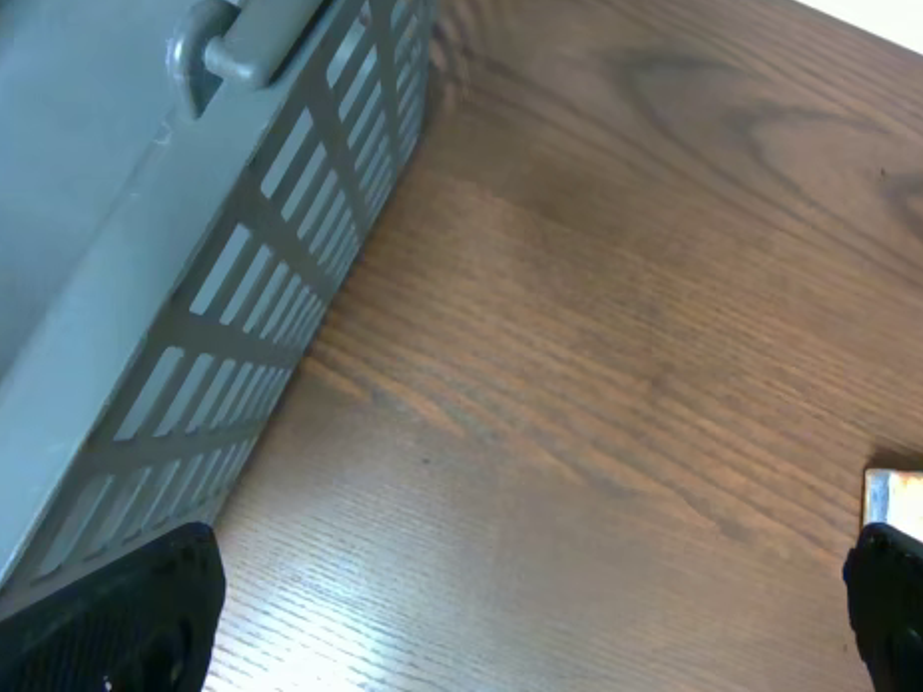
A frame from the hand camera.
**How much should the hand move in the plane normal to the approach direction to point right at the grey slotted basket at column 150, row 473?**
114 mm left, 51 mm down.

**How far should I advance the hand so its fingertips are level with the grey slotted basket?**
85 mm.

